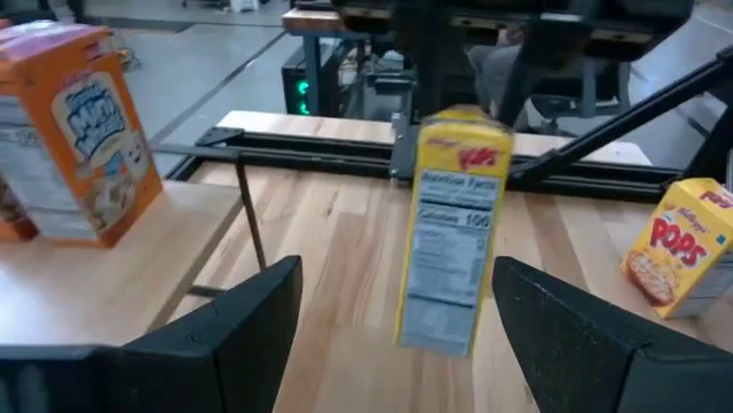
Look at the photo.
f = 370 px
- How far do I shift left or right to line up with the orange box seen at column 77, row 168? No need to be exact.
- Left by 18 cm.
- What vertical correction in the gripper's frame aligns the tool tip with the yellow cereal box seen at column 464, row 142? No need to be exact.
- Up by 3 cm.
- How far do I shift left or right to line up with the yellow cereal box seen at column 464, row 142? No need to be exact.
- Right by 3 cm.
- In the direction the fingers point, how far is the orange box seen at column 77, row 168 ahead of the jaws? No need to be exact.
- About 11 cm.
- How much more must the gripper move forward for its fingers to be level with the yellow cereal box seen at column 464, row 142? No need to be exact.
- About 7 cm.
